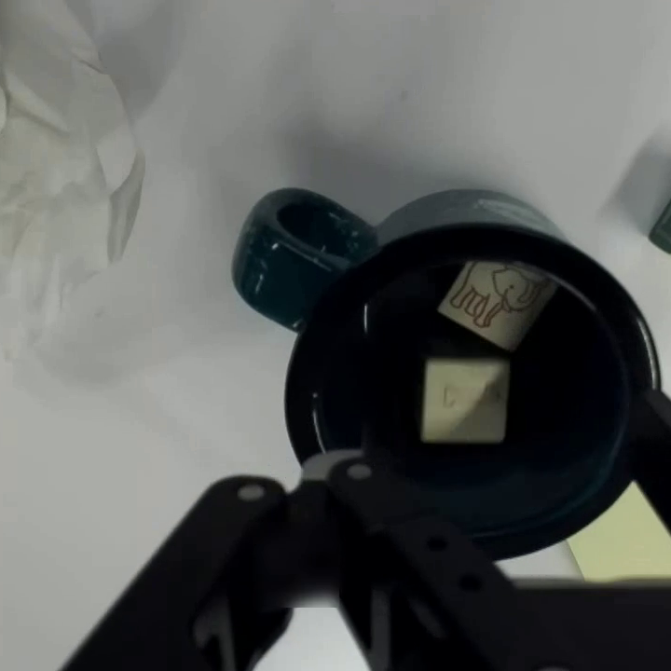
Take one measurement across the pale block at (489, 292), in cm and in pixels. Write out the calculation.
Real size ≈ 3.0 cm
Edge pixels: (460, 274), (534, 320)
Size in pixels = √((534 − 460)² + (320 − 274)²) = 87 px
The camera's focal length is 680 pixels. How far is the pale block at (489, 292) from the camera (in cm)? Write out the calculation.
Distance from the camera = focal length × real size ÷ size in pixels = 680 × 3.0 ÷ 87 = 23.4 cm
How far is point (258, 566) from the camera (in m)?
0.109
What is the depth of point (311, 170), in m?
0.260
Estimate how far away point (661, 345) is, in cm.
27.6
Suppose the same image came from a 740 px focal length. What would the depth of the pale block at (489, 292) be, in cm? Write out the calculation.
Distance from the camera = focal length × real size ÷ size in pixels = 740 × 3.0 ÷ 87 = 25.5 cm
